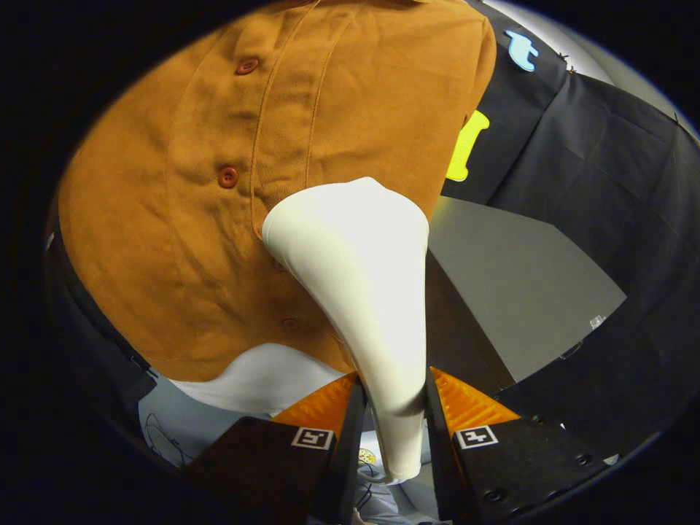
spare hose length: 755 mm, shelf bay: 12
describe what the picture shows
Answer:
A wide-angle gripper view of a smooth white tapered object held between two jaws in front of a buttoned orange-brown garment, with dark fabric and a grey panel to the right.
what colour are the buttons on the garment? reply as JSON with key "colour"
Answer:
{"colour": "red"}
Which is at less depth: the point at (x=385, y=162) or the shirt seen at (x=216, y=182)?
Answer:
shirt seen at (x=216, y=182)
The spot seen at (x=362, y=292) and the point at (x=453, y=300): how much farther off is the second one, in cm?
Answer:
7.5
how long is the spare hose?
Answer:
The spare hose is 755 mm long.
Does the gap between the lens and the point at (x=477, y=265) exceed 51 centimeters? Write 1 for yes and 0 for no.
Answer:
0
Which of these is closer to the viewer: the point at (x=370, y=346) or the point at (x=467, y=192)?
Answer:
point at (x=370, y=346)
